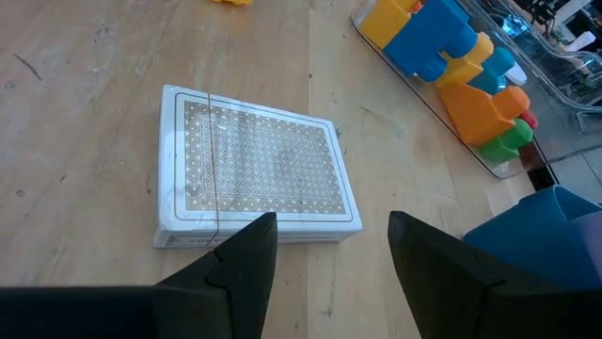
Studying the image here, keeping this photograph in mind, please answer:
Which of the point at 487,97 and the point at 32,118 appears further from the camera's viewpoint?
the point at 487,97

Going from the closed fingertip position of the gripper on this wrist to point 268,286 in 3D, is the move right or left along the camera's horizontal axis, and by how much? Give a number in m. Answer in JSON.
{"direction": "left", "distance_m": 0.021}

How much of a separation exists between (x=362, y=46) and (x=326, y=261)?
0.217 meters

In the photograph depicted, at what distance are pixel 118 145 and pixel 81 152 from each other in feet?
0.043

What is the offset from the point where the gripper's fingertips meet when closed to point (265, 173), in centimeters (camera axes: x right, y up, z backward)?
(-2.7, 1.7, -2.6)

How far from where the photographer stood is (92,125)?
0.403ft

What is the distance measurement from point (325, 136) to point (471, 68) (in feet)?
0.725

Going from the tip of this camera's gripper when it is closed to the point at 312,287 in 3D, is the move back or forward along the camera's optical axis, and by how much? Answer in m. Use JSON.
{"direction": "forward", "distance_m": 0.031}

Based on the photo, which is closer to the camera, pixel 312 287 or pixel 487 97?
pixel 312 287

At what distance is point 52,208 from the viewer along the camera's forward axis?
4.04 inches

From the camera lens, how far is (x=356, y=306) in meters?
0.147

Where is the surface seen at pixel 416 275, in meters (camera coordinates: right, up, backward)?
(0.032, -0.029, -0.084)

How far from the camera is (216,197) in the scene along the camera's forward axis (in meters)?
0.117

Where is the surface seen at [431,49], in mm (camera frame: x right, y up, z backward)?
(117, 111, -274)

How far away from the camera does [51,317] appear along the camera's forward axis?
0.035 meters

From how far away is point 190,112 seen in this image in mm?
129

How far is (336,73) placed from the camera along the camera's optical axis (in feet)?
0.790

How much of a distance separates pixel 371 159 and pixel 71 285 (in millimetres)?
173

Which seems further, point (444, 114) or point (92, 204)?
point (444, 114)

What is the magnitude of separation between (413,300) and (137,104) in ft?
0.451

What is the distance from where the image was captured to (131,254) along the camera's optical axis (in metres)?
0.108

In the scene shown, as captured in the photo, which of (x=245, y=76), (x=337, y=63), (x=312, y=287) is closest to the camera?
(x=312, y=287)

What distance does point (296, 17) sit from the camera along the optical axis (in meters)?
0.251

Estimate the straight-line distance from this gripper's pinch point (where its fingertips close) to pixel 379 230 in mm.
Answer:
82

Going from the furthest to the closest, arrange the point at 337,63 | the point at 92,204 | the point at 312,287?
the point at 337,63
the point at 312,287
the point at 92,204

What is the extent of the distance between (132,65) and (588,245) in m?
0.240

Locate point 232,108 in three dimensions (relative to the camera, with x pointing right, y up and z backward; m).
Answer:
(-0.033, 0.029, -0.143)
